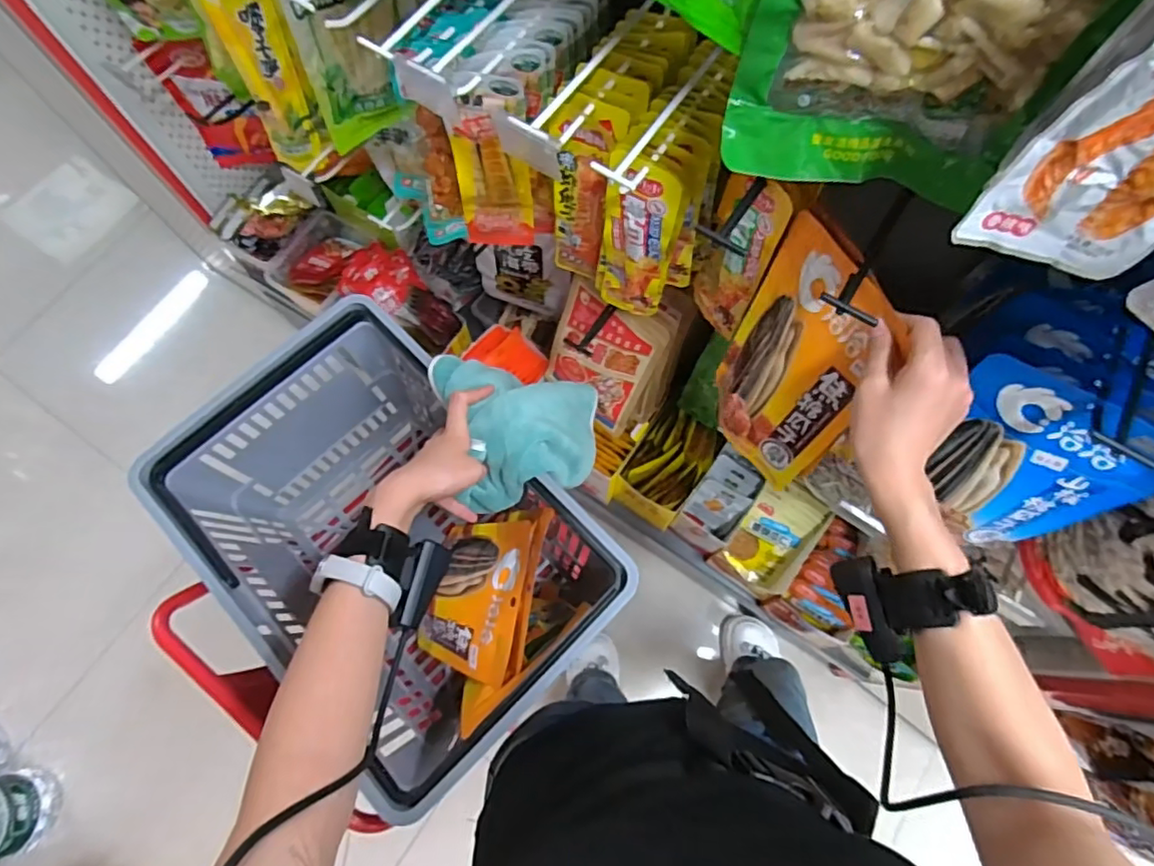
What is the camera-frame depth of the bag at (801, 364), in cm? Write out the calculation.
Edges: (858, 267), (726, 439)
True size parallel to the image plane ≈ 19.0 cm
Apparent size = √((858 - 726)² + (439 - 267)²) = 217 px
Focal length ≈ 600 px
Distance = focal length · true size / apparent size = 600 · 19.0 / 217 = 52.5 cm
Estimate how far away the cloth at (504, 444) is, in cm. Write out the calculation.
Edges: (434, 392), (597, 392)
True size parallel to the image plane ≈ 16.7 cm
Apparent size = 597 - 434 = 163 px
Distance = focal length · true size / apparent size = 600 · 16.7 / 163 = 61.5 cm
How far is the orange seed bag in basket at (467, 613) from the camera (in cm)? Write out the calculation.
Edges: (516, 518), (484, 684)
True size parallel to the image plane ≈ 17.4 cm
Apparent size = √((516 - 484)² + (684 - 518)²) = 169 px
Distance = focal length · true size / apparent size = 600 · 17.4 / 169 = 61.8 cm
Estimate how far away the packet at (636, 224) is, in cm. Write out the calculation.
Edges: (656, 160), (617, 307)
True size parallel to the image plane ≈ 15.3 cm
Apparent size = √((656 - 617)² + (307 - 160)²) = 152 px
Distance = focal length · true size / apparent size = 600 · 15.3 / 152 = 60.4 cm
